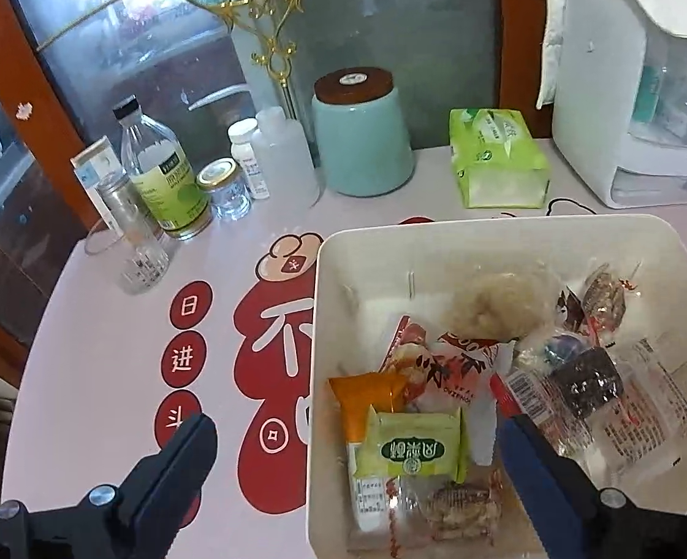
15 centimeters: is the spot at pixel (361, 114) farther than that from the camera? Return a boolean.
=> true
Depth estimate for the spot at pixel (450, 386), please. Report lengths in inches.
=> 8.9 inches
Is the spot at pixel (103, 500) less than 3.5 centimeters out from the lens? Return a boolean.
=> false
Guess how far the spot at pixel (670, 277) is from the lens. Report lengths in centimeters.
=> 24.2 centimeters
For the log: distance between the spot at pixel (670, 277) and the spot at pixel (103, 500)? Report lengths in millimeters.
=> 393 millimeters
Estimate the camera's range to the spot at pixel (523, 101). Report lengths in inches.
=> 17.8 inches
